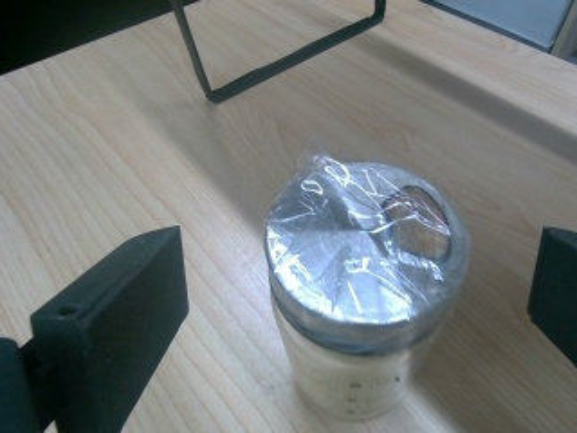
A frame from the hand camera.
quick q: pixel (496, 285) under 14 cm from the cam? No.
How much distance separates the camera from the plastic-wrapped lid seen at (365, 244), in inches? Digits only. 5.5
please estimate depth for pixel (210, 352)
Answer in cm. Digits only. 24.2
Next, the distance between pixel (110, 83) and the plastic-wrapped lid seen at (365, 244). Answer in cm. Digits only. 38.9
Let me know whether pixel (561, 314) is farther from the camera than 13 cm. No.
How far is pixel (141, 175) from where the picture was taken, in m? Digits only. 0.340
